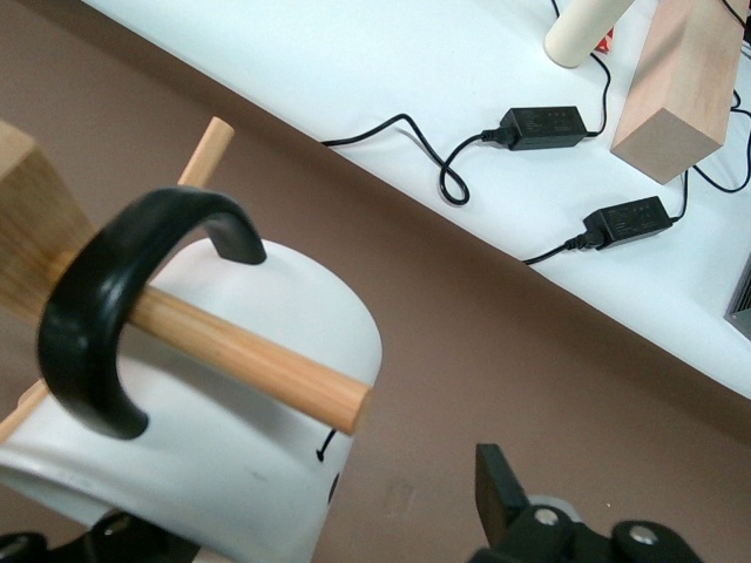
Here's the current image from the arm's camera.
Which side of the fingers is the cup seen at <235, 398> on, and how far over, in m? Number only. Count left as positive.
0.025
